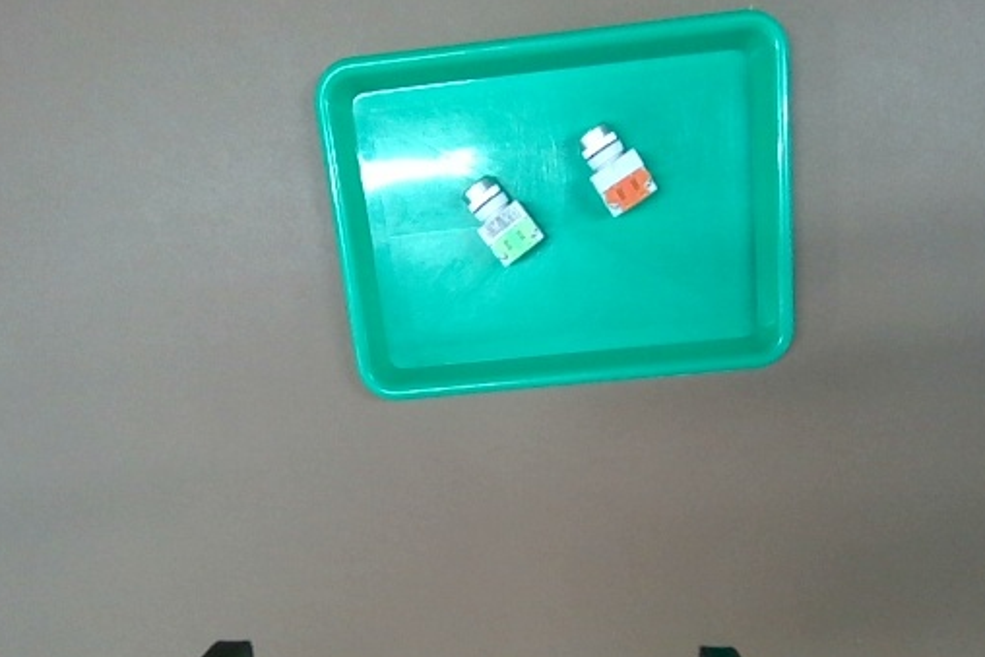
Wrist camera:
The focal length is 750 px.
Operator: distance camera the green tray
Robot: 58.8 centimetres.
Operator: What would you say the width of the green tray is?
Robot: 33.6 centimetres.
